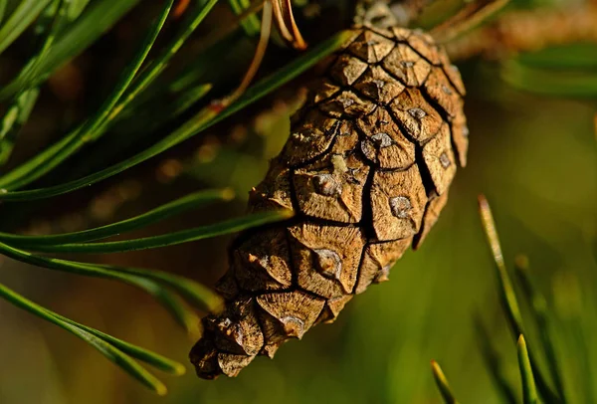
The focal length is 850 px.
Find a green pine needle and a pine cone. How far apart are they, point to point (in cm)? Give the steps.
Green pine needle: at (170, 237), depth ≈ 8.5 cm
Pine cone: at (342, 194), depth ≈ 9.4 cm
Offset across the image ≈ 1.8 cm
Depth offset = 9.4 - 8.5 = 0.9 cm
Distance = √(offset across the image² + depth offset²) = √(1.8² + 0.9²) = 2.0 cm
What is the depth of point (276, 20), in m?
0.10
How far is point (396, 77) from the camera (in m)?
0.10
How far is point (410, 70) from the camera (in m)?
0.10
